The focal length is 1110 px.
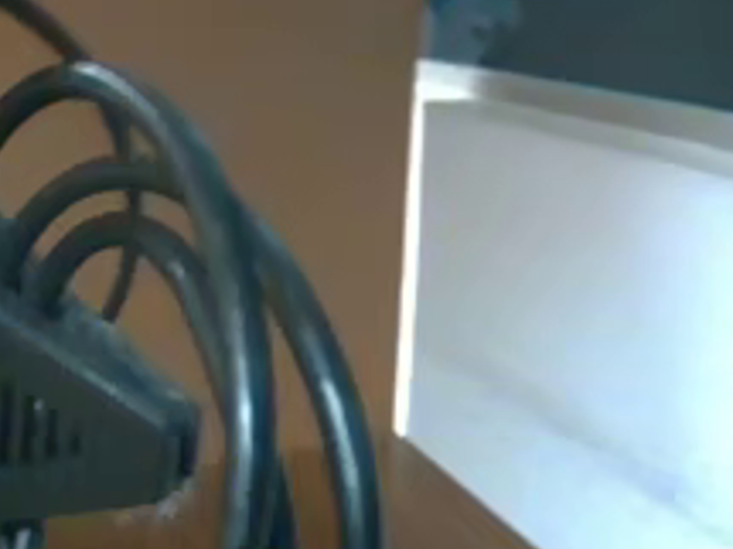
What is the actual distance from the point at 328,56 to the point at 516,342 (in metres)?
0.320

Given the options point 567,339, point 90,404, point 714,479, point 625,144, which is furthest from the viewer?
point 567,339

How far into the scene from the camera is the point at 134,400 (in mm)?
176

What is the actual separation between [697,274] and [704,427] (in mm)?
107

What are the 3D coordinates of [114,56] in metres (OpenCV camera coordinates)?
(-0.226, -0.195, 0.989)

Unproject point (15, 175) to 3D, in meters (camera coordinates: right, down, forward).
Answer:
(-0.312, -0.091, 0.963)

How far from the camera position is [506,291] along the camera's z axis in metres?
1.041

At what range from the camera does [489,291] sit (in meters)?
1.071

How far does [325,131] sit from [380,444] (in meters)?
0.346

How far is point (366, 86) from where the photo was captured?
1117 millimetres

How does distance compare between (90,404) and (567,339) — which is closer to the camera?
(90,404)

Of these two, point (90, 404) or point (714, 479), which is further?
point (714, 479)

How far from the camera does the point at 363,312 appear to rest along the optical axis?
1.193 m

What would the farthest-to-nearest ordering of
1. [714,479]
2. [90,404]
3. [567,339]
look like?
[567,339], [714,479], [90,404]

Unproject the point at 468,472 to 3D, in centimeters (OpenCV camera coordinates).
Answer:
(9.7, 19.6, 112.7)

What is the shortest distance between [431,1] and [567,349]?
402 millimetres

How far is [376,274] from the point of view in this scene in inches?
46.73

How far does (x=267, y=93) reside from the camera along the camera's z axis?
3.503ft

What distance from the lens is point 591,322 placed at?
93.4 cm

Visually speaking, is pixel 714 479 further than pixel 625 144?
No

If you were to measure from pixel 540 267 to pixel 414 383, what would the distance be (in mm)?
274

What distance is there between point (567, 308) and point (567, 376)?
2.25 inches

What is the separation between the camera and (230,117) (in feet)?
3.474
